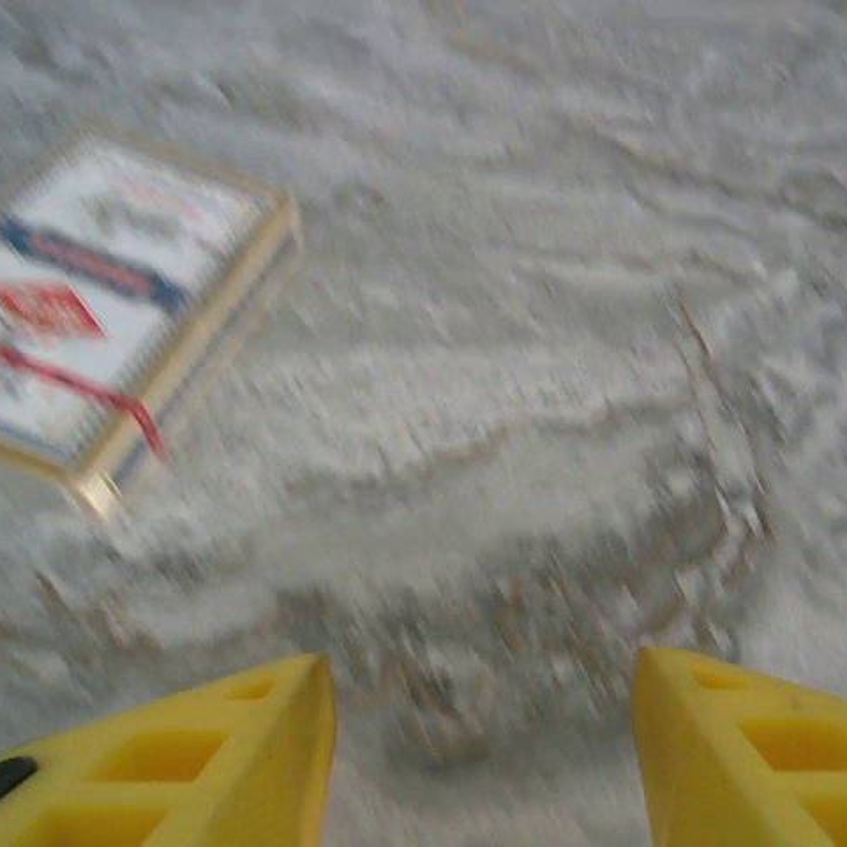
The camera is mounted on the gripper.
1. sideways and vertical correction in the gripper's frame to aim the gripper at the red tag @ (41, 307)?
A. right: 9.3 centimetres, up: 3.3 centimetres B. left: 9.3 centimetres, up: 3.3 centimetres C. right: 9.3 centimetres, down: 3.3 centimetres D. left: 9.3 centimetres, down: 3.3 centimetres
B
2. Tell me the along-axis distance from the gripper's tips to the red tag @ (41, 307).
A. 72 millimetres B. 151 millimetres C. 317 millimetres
A
